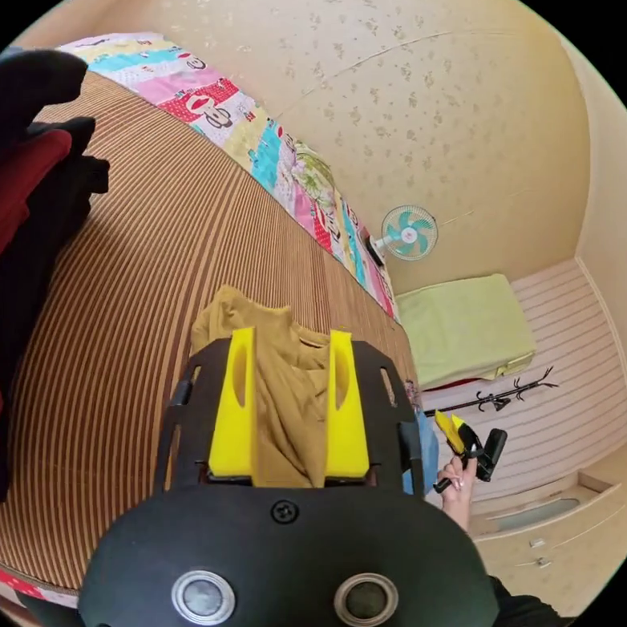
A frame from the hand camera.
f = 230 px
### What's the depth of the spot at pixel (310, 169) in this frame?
1.014 m.

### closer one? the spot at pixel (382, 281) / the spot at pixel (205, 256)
I'd say the spot at pixel (205, 256).

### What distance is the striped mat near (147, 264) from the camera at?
It's roughly 0.255 m from the lens.

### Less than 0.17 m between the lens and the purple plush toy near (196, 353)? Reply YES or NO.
I'd need a view that shows the purple plush toy, and this one doesn't.

